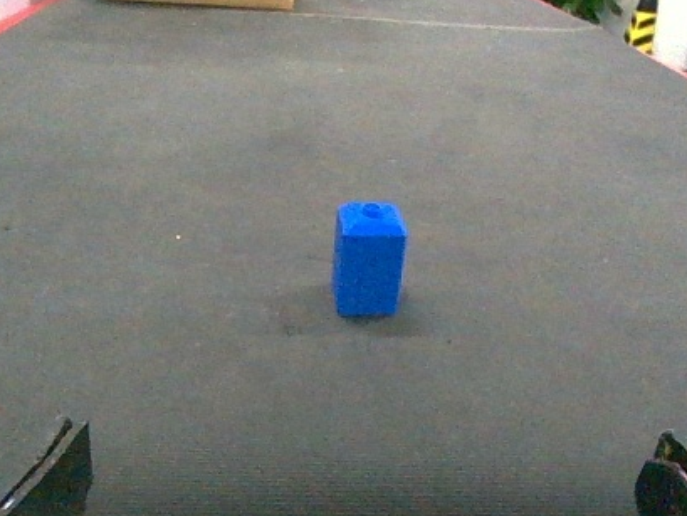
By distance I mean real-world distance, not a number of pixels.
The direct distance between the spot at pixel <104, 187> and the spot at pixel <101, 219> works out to 7cm.
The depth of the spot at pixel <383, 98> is 101cm.
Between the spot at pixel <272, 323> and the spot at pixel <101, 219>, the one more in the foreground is the spot at pixel <272, 323>.
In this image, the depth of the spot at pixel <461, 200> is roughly 71cm.
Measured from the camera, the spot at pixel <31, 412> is 39cm away.
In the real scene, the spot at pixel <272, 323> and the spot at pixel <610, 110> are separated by 77cm, point to point.
